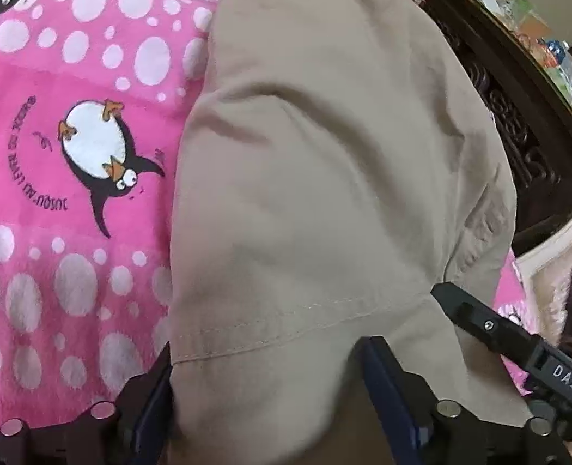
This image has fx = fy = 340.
Which sits in front relative to the camera, point (408, 340) or point (56, 383)?
A: point (408, 340) B: point (56, 383)
B
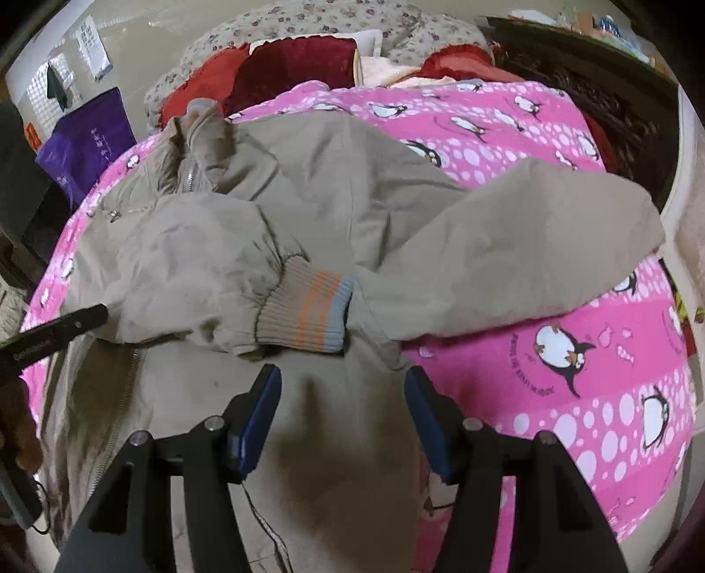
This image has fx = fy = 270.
Which sits in front relative to the camera, point (382, 250) or point (393, 355)?
A: point (382, 250) B: point (393, 355)
B
